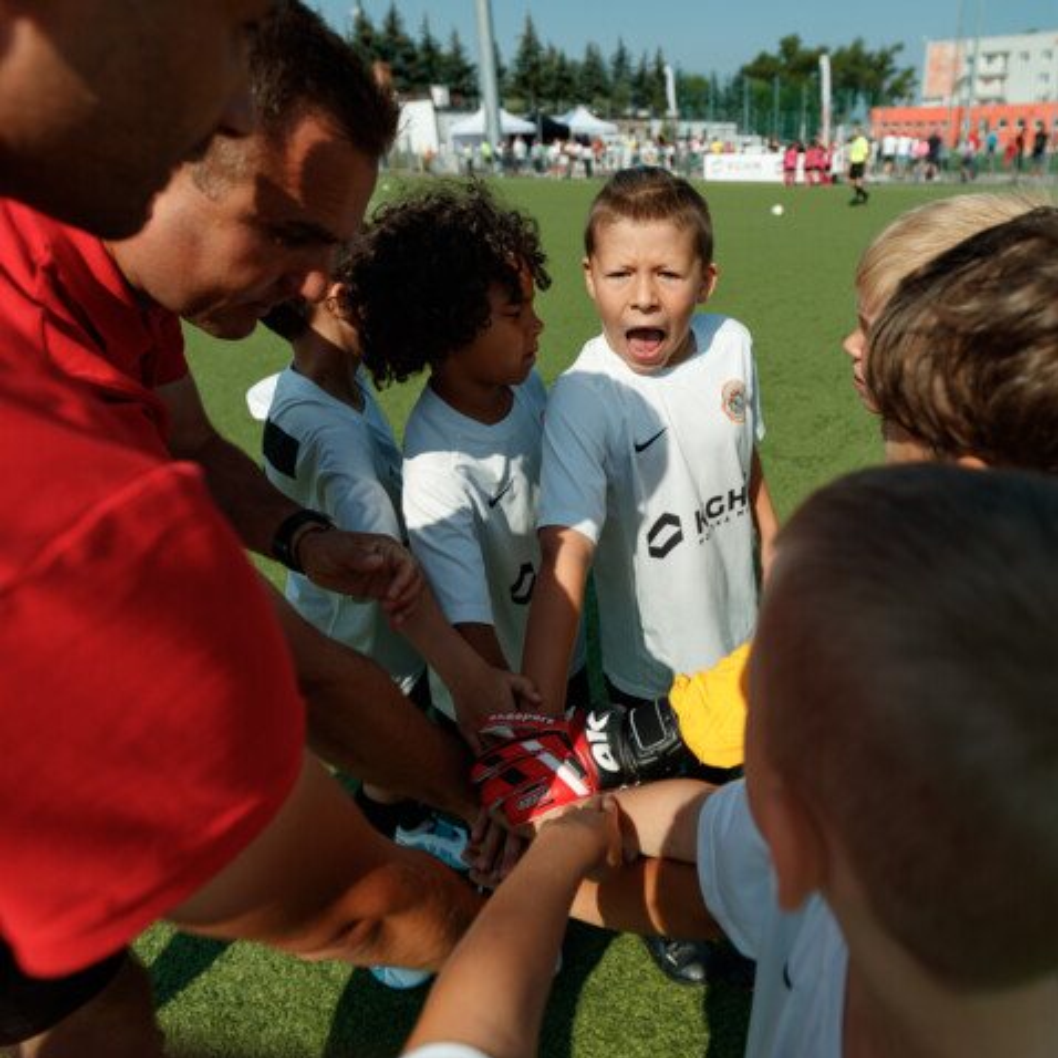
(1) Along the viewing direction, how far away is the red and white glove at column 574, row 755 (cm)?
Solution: 89.7 centimetres
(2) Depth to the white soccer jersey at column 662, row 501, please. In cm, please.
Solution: 119.4 centimetres
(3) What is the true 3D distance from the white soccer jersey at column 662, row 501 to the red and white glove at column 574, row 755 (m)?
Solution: 0.390 metres
